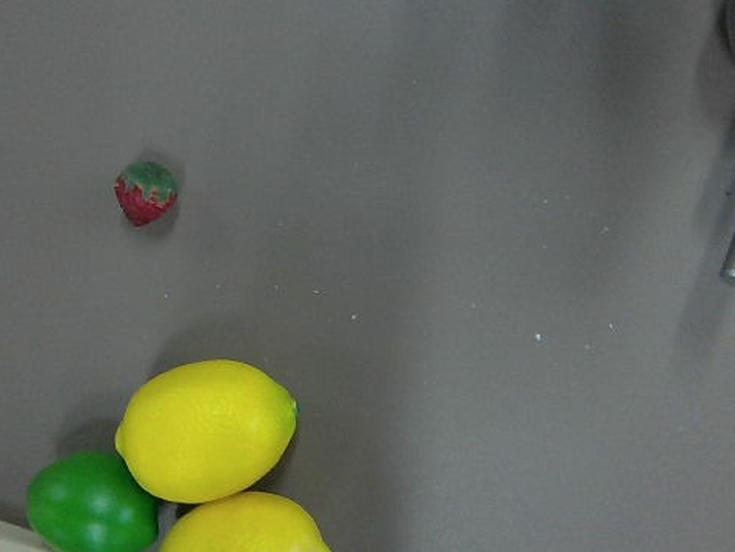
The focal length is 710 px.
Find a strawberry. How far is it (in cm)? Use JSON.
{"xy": [144, 185], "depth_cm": 37.5}
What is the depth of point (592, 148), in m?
0.37
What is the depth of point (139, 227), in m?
0.40
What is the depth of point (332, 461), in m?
0.39
